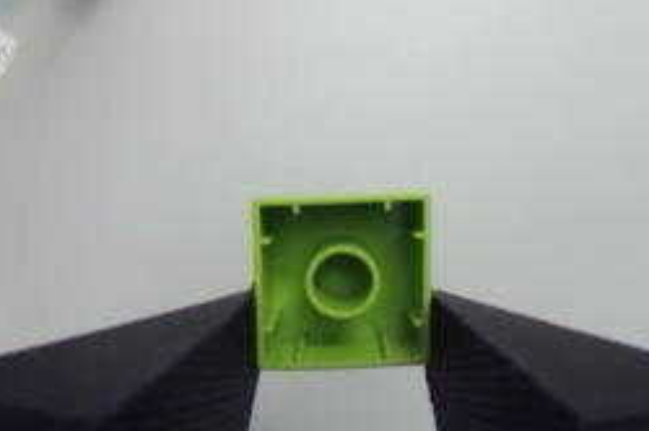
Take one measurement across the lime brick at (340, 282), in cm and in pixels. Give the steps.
Real size ≈ 3.1 cm
Edges: (338, 198), (343, 366)
Size in pixels = √((343 − 338)² + (366 − 198)²) = 168 px
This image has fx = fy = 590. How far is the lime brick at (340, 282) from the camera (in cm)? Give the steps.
Depth = focal length × real size ÷ size in pixels = 590 × 3.1 ÷ 168 = 10.9 cm
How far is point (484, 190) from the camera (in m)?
0.220
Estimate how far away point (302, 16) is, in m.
0.227
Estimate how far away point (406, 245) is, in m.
0.107
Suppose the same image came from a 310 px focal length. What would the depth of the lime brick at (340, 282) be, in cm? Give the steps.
Depth = focal length × real size ÷ size in pixels = 310 × 3.1 ÷ 168 = 5.7 cm
